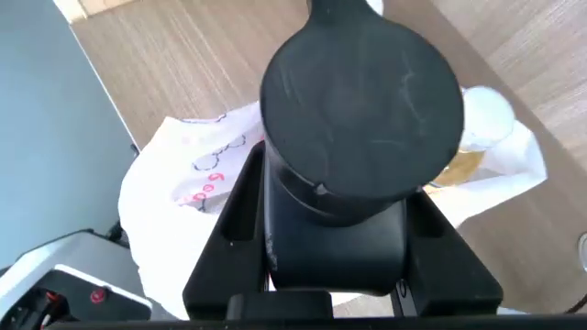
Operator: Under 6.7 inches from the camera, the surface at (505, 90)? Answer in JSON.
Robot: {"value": false}
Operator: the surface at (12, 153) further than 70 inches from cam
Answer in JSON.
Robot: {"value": false}
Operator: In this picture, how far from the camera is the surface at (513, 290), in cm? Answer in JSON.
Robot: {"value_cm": 32.7}
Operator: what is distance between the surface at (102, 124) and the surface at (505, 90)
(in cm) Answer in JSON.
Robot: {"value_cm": 104.1}
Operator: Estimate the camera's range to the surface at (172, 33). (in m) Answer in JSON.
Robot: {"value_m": 0.358}
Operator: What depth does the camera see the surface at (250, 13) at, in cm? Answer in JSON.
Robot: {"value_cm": 38.5}
